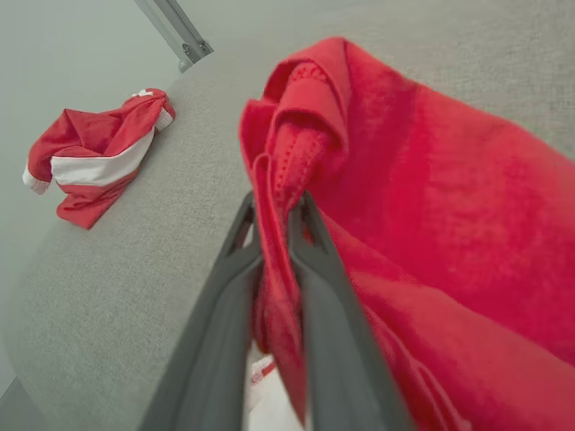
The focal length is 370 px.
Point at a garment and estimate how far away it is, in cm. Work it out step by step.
Pixel: (87, 152)
Endpoints: (64, 110), (134, 175)
Apparent span = sqrt((134 - 64)**2 + (175 - 110)**2) = 96 px
Physical span ~ 10.1 cm
Depth = focal length * physical span / apparent span = 370 * 10.1 / 96 = 38.9 cm
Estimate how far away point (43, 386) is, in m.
0.30
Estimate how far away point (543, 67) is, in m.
0.22
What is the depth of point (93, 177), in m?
0.38
